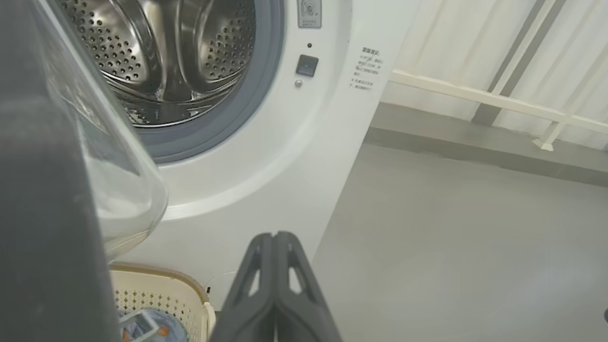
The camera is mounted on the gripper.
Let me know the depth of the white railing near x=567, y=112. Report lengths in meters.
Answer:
1.530 meters
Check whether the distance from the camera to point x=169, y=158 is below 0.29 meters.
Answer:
no
